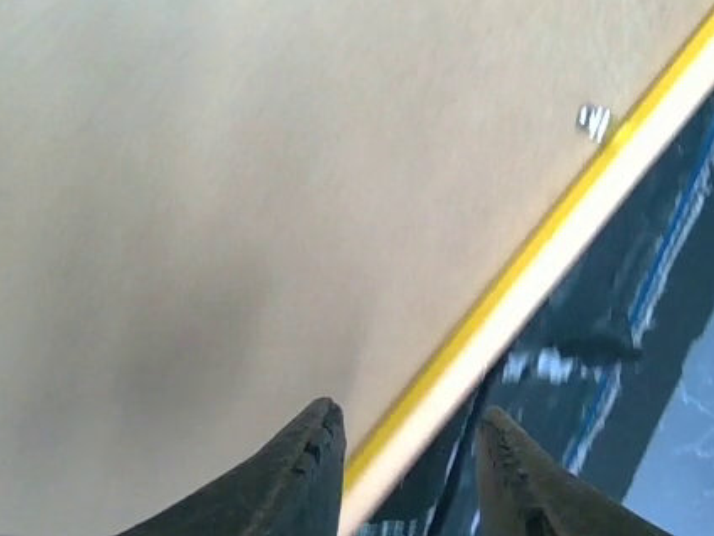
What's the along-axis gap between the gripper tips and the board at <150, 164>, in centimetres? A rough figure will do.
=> 5
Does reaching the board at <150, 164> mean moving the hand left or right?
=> left
